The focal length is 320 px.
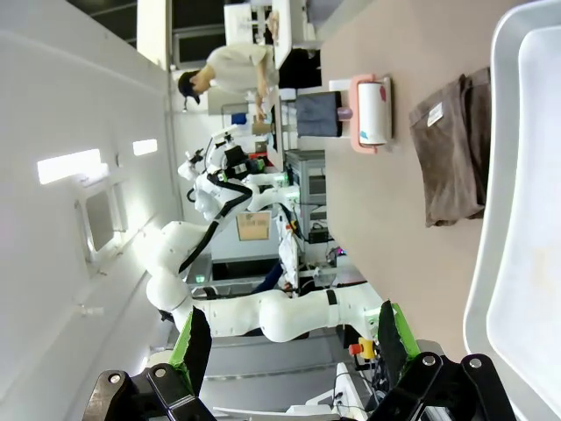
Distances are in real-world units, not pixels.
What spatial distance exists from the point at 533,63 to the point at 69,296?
2.773 meters

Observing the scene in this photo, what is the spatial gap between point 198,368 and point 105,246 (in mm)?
3243

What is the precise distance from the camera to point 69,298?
2.088 meters

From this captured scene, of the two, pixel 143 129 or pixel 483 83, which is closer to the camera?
pixel 483 83

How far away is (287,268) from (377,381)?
1623 millimetres

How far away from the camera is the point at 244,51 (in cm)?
181.1

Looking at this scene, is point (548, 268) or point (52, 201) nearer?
point (548, 268)

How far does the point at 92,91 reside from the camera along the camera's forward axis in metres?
2.636

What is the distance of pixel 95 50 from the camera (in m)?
2.555

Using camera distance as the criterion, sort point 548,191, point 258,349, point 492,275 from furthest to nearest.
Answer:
1. point 258,349
2. point 492,275
3. point 548,191

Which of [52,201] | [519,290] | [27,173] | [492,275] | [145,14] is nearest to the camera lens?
[519,290]

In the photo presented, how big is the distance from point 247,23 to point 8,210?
163.23 inches

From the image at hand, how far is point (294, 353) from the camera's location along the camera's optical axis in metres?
3.908

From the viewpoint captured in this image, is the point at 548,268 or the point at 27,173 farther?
the point at 27,173

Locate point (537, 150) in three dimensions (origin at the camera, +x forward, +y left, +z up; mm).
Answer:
(215, -229, 60)

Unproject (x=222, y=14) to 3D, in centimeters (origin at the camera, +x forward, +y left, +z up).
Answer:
(525.7, 112.7, 392.3)

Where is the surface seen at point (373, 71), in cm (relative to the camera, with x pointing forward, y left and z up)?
(55.9, -18.0, 28.3)

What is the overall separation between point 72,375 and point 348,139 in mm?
2476

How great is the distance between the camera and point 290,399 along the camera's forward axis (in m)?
3.273

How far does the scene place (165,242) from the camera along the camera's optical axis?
0.842 m

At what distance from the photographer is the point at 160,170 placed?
4.945m

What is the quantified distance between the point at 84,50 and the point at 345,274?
120.93 inches

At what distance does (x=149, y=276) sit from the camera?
12.943ft
